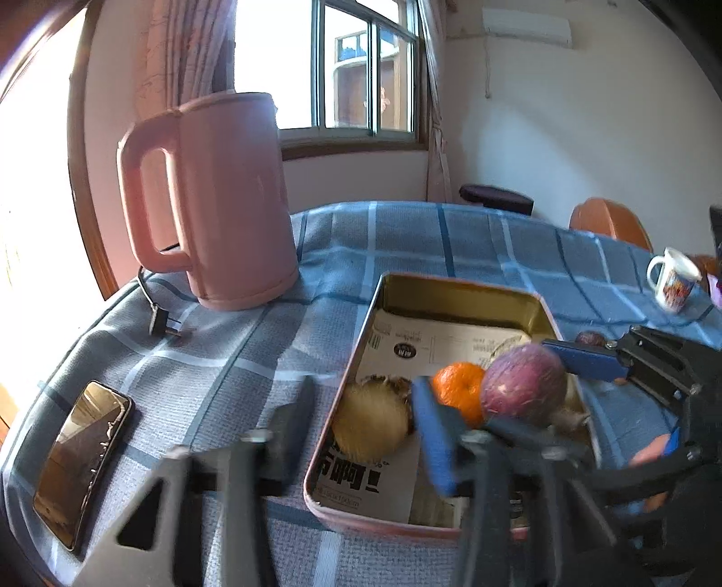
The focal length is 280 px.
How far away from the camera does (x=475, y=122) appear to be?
1957 millimetres

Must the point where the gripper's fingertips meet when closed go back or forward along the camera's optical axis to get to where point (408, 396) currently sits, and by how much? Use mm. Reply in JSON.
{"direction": "forward", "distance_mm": 24}

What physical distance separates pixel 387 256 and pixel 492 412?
271 mm

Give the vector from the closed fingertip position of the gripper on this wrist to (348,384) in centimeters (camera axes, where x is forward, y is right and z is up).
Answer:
(2.1, -0.8, -0.6)

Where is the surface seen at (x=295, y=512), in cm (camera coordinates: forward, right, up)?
(12.0, -3.7, -11.1)

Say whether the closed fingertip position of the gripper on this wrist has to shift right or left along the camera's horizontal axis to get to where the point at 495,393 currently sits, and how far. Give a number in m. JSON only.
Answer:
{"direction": "right", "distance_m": 0.063}

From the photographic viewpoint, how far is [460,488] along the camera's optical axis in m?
0.062

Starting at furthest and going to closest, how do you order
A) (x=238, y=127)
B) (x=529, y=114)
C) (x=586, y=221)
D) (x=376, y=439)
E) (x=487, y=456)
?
(x=529, y=114) → (x=586, y=221) → (x=238, y=127) → (x=376, y=439) → (x=487, y=456)

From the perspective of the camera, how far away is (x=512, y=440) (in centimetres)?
9.1

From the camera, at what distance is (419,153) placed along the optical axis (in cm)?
201.4

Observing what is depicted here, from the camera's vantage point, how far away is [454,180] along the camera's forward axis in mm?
2389

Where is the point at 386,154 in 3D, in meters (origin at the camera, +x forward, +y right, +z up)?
(1.670, 0.157, 1.069)

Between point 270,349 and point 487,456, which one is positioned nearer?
point 487,456

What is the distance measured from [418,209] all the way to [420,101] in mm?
2181

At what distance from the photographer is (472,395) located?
147 millimetres

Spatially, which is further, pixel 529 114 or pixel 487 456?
pixel 529 114

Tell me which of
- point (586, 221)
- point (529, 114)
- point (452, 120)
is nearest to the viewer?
point (586, 221)

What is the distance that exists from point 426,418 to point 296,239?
356 mm

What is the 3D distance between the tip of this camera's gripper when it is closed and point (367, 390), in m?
0.024

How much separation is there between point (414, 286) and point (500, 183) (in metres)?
2.542

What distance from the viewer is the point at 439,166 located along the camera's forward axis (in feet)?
7.055

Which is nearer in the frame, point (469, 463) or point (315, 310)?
point (469, 463)

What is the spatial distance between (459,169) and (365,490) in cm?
277.1

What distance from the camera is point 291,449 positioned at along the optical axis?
0.257 ft

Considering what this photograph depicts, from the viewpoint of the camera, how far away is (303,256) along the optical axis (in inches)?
14.77

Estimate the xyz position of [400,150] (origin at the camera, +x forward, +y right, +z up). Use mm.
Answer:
(1779, 269, 1182)

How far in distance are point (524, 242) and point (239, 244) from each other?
0.392 meters
